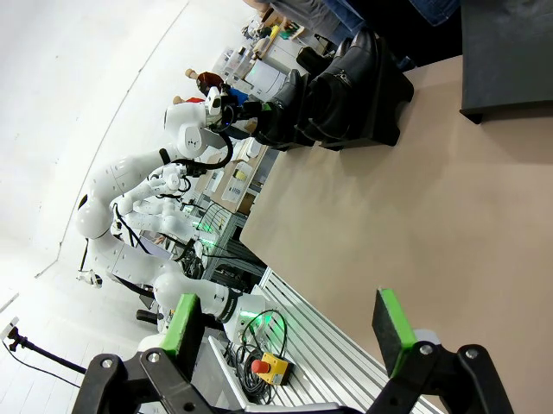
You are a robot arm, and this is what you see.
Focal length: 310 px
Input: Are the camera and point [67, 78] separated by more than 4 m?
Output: No.
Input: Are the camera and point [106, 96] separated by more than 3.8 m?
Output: No.
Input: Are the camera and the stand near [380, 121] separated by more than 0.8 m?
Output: No.
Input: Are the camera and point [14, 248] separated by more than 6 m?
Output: No.
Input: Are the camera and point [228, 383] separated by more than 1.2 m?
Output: No.
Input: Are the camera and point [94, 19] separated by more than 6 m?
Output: No.
